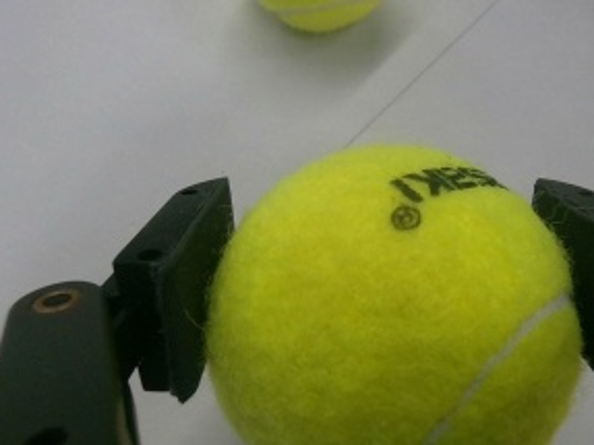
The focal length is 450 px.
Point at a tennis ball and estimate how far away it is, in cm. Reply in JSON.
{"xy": [392, 332], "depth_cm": 6.6}
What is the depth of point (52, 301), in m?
0.07
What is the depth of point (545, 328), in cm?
7.2
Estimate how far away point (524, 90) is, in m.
0.20
